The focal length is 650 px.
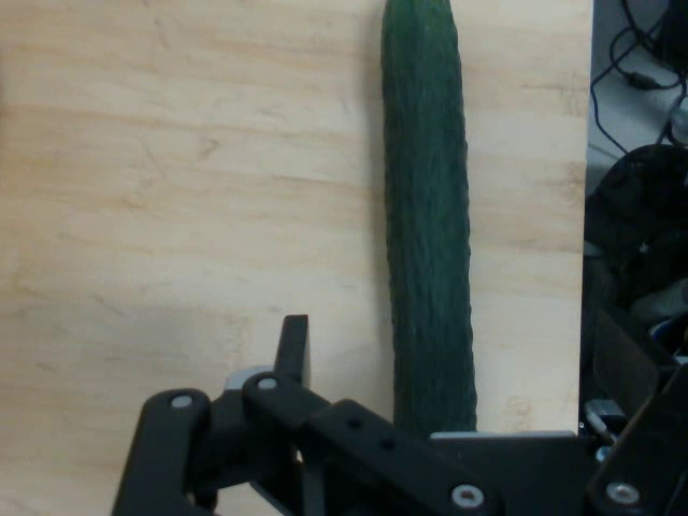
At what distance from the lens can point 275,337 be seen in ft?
1.008

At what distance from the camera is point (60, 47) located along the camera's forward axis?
0.342m

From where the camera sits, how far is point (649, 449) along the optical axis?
0.104 m

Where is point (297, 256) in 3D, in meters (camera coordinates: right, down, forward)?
(-0.023, 0.000, 0.317)

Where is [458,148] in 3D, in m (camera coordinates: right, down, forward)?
(0.053, -0.050, 0.302)

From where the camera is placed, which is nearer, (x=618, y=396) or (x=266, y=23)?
(x=618, y=396)

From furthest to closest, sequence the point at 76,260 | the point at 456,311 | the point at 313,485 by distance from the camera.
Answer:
the point at 76,260 > the point at 456,311 > the point at 313,485

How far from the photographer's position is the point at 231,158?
328 mm

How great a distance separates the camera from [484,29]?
35.1cm

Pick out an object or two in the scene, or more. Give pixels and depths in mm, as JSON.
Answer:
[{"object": "cucumber", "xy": [430, 235], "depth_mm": 289}]

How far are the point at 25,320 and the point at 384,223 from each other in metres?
0.175

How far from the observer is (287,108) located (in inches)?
13.25

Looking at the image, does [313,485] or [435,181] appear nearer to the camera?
[313,485]

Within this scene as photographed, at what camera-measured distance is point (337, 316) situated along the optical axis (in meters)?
0.310

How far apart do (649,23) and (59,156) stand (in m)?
1.001

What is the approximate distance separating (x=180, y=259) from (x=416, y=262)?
0.376 feet

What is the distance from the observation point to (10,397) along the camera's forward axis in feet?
0.974

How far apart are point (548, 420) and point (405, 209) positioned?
0.118 m
